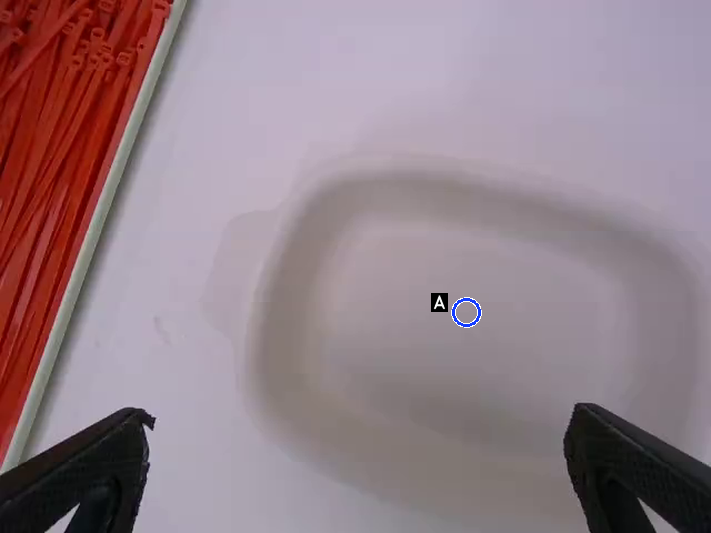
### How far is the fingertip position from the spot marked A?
approx 13.8 cm

